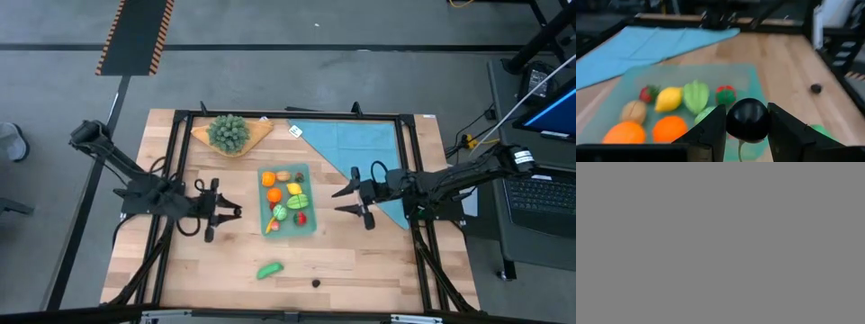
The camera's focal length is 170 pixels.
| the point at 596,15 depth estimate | 338.2 cm |
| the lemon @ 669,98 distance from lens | 32.3 cm |
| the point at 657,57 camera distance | 50.6 cm |
